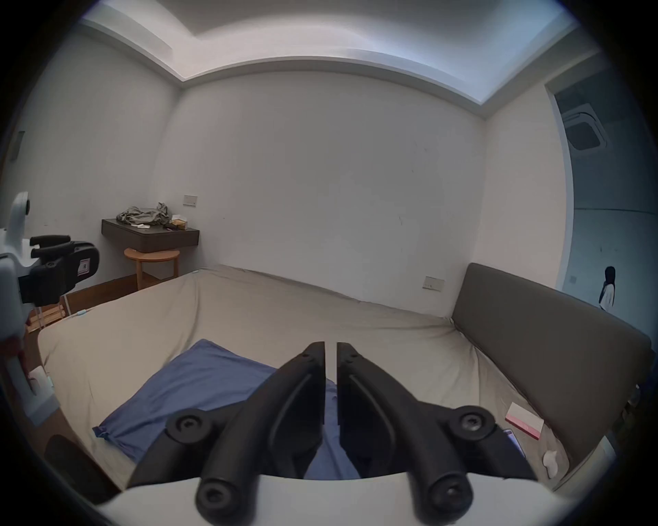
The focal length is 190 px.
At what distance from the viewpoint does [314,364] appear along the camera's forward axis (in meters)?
0.086

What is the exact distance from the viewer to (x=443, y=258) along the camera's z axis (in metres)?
1.348

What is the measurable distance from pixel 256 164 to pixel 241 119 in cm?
51.7

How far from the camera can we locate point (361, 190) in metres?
1.334

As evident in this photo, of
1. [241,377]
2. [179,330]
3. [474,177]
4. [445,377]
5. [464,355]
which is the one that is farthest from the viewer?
[474,177]

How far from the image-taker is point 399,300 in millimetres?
1439

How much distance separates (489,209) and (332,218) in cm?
126.0

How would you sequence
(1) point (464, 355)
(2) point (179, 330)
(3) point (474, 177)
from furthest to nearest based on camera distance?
(3) point (474, 177) > (1) point (464, 355) > (2) point (179, 330)

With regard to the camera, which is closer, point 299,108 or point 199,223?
point 299,108

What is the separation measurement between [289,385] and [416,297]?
5.058 ft

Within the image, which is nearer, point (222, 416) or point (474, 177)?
point (222, 416)

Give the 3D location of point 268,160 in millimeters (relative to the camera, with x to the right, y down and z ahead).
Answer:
(-469, -812, 1352)

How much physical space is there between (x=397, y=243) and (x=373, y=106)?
1.131 meters

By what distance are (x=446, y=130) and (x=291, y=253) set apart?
163.9cm

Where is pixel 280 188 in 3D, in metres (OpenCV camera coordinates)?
(-0.364, -0.568, 1.383)

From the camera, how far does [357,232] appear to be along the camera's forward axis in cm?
138.5

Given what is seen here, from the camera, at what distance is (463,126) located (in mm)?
1132

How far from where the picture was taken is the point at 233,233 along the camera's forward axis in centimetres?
147.5

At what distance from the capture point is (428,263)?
136.9 centimetres

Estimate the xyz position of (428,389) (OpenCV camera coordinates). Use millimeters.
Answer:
(381, 482, 583)

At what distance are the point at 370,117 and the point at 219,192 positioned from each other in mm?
1386

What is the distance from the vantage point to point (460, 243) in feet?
4.316

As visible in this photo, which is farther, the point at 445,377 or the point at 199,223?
the point at 199,223
